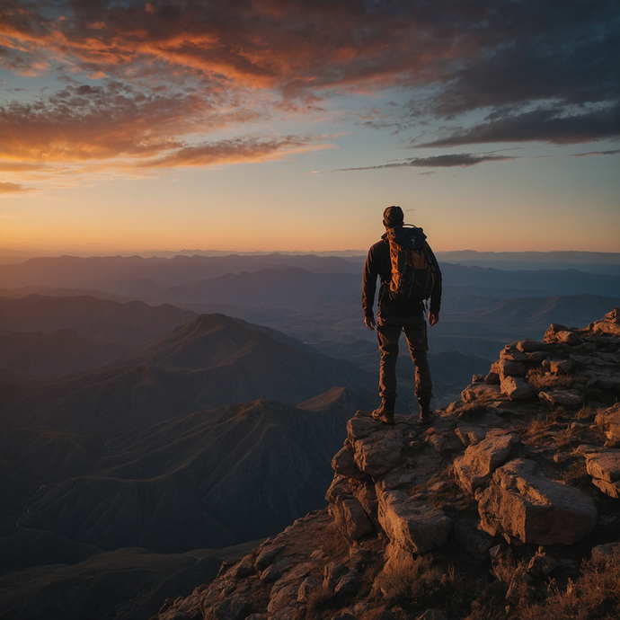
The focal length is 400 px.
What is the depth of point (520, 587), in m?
4.029
